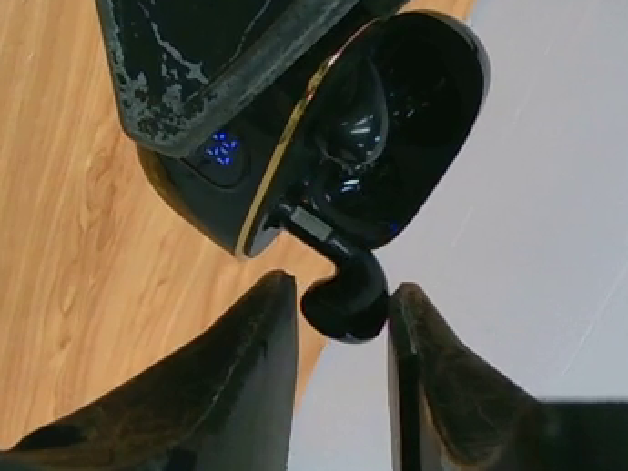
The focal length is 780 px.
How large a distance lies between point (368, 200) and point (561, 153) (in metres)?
0.56

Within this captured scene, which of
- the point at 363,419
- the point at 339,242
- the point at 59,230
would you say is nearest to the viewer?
the point at 339,242

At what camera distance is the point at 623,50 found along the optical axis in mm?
613

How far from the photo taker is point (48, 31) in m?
0.43

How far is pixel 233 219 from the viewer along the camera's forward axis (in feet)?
0.42

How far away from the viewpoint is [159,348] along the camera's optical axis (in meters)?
0.66

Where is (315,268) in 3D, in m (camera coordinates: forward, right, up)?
(0.767, 0.003, -0.031)

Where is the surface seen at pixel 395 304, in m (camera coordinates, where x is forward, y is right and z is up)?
(0.130, 0.014, -0.011)

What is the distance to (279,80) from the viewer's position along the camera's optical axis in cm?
10.9

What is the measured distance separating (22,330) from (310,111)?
0.48 m

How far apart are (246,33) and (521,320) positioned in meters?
0.65

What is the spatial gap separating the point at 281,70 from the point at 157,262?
0.52m

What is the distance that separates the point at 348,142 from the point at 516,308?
0.63 meters

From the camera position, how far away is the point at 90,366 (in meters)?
0.62

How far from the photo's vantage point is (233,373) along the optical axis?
99 millimetres

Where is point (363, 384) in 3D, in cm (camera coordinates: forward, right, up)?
(84.5, 5.4, -15.9)

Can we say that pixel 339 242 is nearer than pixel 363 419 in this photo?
Yes

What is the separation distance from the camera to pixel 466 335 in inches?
29.51

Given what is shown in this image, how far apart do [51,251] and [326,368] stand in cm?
42.1

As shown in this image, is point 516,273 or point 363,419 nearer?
point 516,273

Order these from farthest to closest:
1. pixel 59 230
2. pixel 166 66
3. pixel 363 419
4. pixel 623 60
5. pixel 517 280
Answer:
pixel 363 419, pixel 517 280, pixel 623 60, pixel 59 230, pixel 166 66

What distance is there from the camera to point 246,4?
0.09 metres

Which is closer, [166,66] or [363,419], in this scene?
[166,66]
